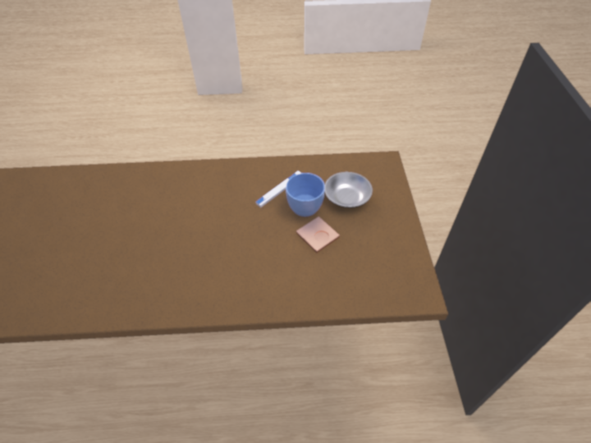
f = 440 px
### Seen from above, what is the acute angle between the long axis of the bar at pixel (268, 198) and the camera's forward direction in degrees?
45 degrees.

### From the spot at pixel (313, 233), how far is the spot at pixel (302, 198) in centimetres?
11.8 cm.

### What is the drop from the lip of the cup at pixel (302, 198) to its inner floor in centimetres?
6.5 cm.

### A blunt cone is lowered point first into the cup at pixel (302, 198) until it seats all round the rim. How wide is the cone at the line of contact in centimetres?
8.9 cm.

